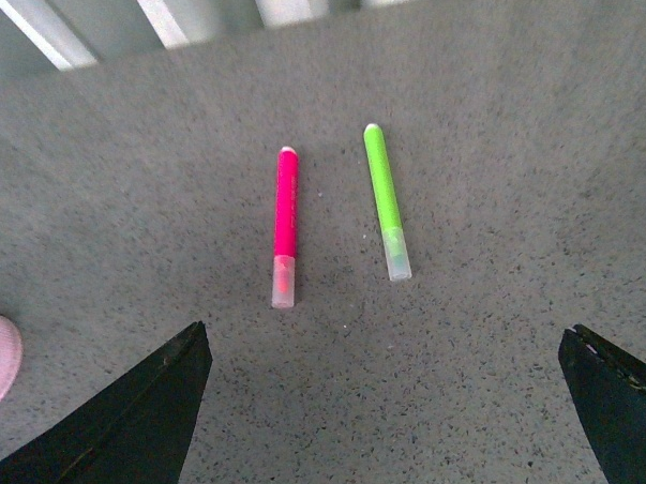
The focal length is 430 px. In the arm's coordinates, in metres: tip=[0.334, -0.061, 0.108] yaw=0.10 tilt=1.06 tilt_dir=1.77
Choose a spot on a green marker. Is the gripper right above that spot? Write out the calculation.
Green marker: at (386, 200)
Going straight down, the gripper lands at: (404, 429)
Error right in the picture ≈ -0.004 m
Error up in the picture ≈ 0.152 m
Picture right, in the arm's axes = (cos(yaw), sin(yaw)) = (cos(0.10), sin(0.10)) = (0.995, 0.100)
Picture up, in the arm's axes = (-sin(yaw), cos(yaw)) = (-0.100, 0.995)
Move = error right × picture right + error up × picture up = -0.004 × (0.995, 0.100) + 0.152 × (-0.100, 0.995) = (-0.019, 0.151) m
New position = tip + move = (0.334, -0.061) + (-0.019, 0.151) = (0.315, 0.090) m
Distance to move = √((-0.019)² + 0.151²) = 0.152 m
Lined up (within 0.02 m)? 0.152 ≥ 0.02, so no
